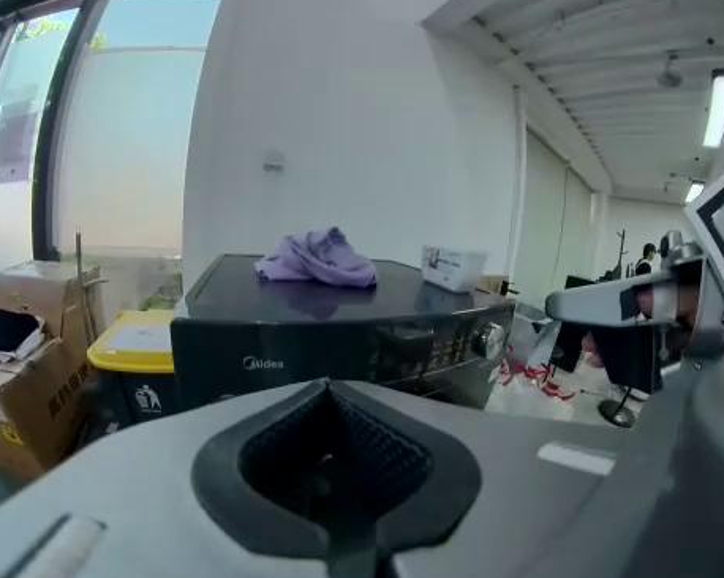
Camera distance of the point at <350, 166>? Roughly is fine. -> 107cm
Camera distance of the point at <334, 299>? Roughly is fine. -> 35cm
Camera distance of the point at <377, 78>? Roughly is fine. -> 99cm
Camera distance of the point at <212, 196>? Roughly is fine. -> 83cm
